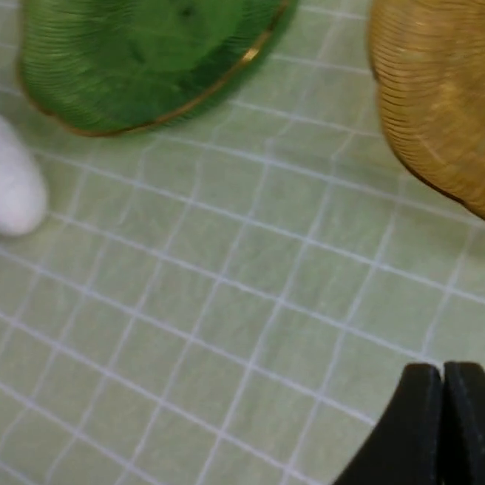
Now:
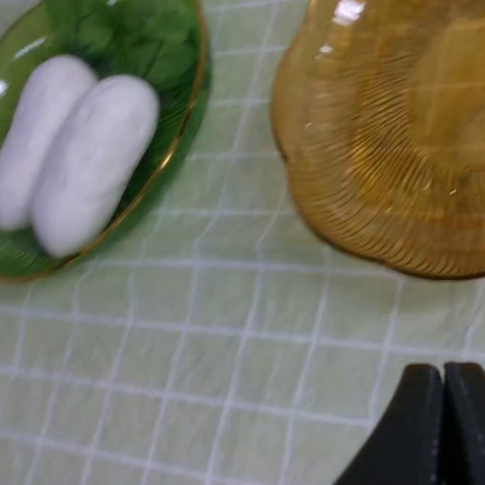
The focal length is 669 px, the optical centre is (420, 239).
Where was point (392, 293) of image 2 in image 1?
[462, 237]
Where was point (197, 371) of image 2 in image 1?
[248, 267]
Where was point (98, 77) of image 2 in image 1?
out of view
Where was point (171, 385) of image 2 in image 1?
[225, 271]
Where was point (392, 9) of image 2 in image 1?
out of view
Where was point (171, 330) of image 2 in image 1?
[230, 221]
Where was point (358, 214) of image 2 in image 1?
[441, 151]
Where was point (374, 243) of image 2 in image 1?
[455, 183]
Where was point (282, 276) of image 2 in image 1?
[353, 195]
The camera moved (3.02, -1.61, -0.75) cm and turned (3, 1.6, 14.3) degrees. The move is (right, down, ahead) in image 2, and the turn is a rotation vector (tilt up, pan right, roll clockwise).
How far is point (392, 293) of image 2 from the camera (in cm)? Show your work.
In image 1: (462, 237)
Lens distortion: small
With the camera's turn undone = (462, 237) rotated by (-3, -1.6, -14.3) degrees = (446, 264)
Shift in x = 446 - 392 = 54 px
Pixels from centre = 446 - 420 = 26 px
Depth = (focal length · move right - pixels from centre · move ahead) / shift = (669 · 3.02 - 26 · (-0.75)) / 54 = (2020.38 - (-19.5)) / 54 = 2039.88 / 54 = 37.8 cm
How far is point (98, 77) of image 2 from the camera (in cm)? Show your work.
In image 1: out of view, so can't triangulate
Estimated depth ≈ 53.4 cm
